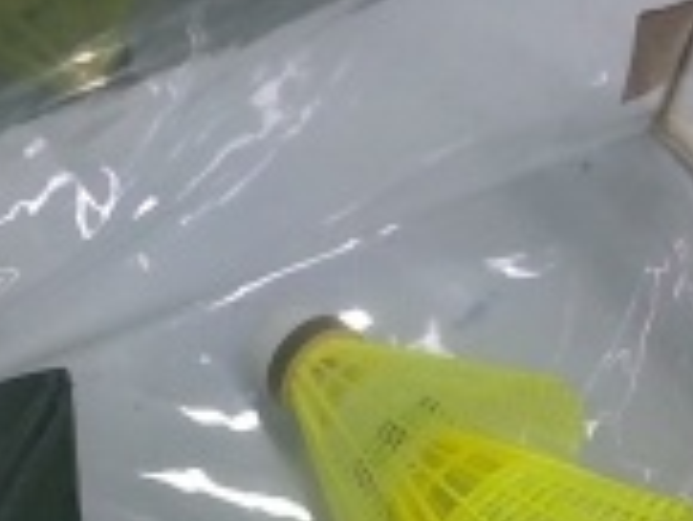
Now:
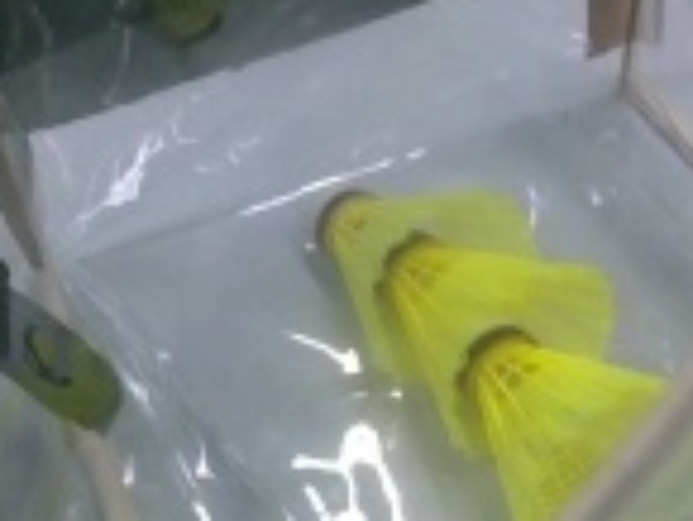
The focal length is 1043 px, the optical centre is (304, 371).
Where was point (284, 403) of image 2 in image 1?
out of view
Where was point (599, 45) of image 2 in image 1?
[642, 84]
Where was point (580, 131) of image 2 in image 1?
[608, 191]
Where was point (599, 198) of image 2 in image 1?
[641, 297]
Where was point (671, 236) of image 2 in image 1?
out of view
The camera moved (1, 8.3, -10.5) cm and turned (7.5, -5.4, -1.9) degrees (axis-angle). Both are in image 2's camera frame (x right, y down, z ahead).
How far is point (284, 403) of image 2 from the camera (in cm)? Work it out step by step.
Same point in image 1: out of view, so can't triangulate
Depth ≈ 33.8 cm
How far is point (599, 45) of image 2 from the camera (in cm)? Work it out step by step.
Same point in image 1: (642, 84)
Lens distortion: small
Without the rotation = (642, 84) rotated by (-7.5, 5.4, 1.9) degrees = (751, 232)
Parallax in y = 232 - 45 = 187 px
Pixels from centre = 232 - 371 = -139 px
Depth = (focal length × move down - pixels from centre × move ahead) / parallax = (1043 × 8.3 - (-139) × (-10.5)) / 187 = (8656.9 - 1459.5) / 187 = 7197.4 / 187 = 38.5 cm
